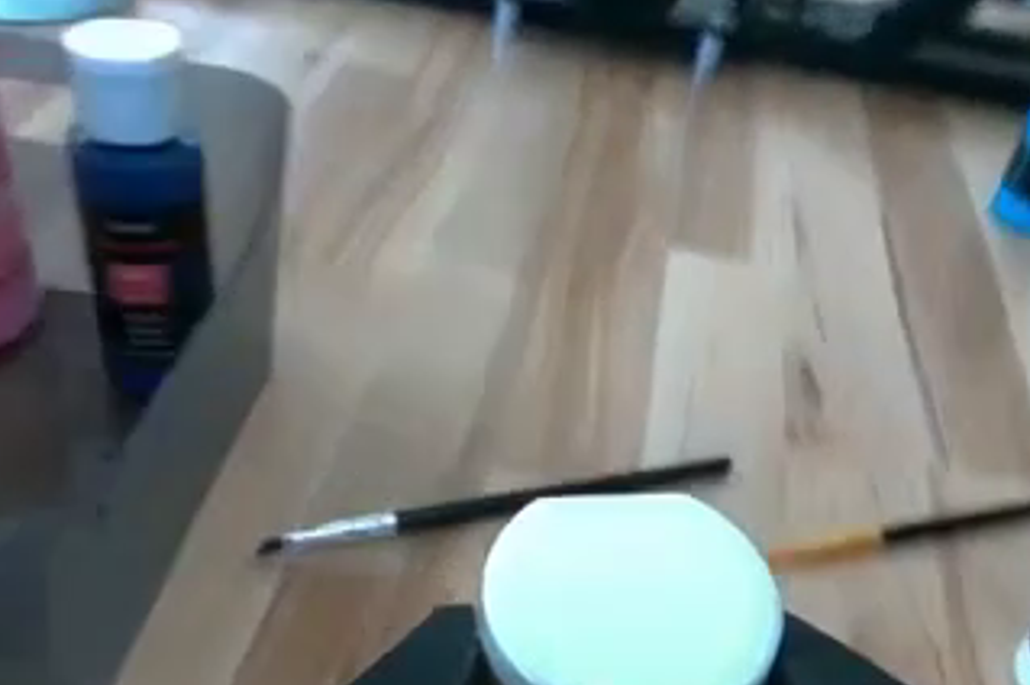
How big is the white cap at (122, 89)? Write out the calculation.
True size ≈ 3.1 cm
Edges: (122, 17), (122, 143)
Apparent size = 143 - 17 = 126 px
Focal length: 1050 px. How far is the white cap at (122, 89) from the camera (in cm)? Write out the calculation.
Distance from the camera = focal length × true size / apparent size = 1050 × 3.1 / 126 = 25.8 cm
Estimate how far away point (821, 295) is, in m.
0.400
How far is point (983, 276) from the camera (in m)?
0.425
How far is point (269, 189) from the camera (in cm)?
28.6
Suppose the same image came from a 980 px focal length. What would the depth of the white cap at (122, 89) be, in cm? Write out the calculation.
Distance from the camera = focal length × true size / apparent size = 980 × 3.1 / 126 = 24.1 cm
